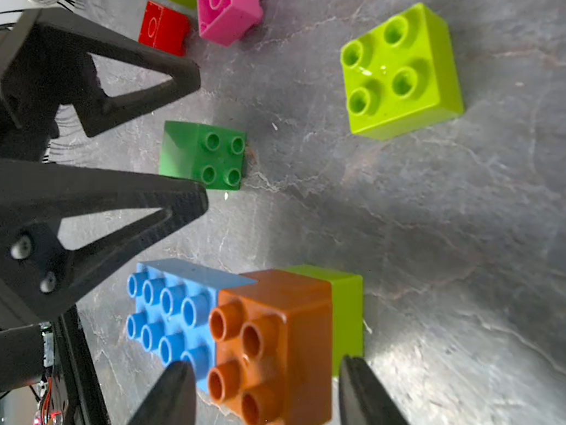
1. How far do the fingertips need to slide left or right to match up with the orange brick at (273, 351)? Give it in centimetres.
0.2 right
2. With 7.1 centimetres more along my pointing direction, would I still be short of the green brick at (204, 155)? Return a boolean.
true
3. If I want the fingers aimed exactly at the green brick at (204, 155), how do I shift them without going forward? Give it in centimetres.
3.3 left; 0.7 up
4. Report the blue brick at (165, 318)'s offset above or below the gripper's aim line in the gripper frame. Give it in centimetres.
2.2 down
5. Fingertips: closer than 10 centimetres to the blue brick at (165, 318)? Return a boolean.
true
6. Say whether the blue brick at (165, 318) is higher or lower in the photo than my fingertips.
higher
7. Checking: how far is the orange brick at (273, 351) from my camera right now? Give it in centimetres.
10.1
